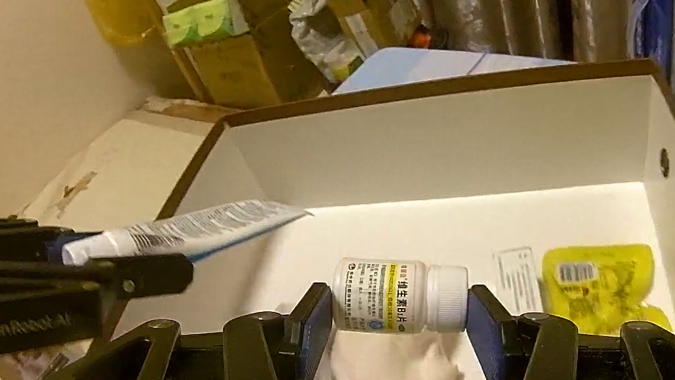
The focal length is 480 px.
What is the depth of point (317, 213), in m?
0.436
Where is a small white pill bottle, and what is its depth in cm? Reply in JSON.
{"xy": [376, 296], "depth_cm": 14.0}
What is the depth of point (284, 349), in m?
0.099
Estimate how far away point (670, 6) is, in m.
0.245
